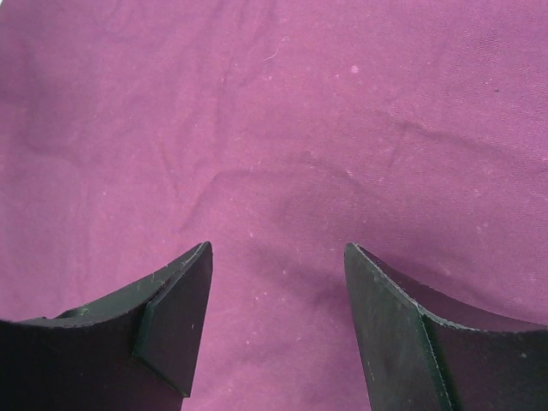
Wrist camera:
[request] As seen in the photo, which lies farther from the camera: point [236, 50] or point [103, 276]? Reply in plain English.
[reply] That's point [103, 276].
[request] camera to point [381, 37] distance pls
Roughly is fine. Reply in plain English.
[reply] It's 18 cm away.
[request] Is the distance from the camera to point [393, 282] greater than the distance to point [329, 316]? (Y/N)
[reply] N
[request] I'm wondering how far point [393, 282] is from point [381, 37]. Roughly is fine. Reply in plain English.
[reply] That's roughly 14 cm.
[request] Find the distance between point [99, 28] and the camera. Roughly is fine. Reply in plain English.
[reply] Looks like 28 cm.
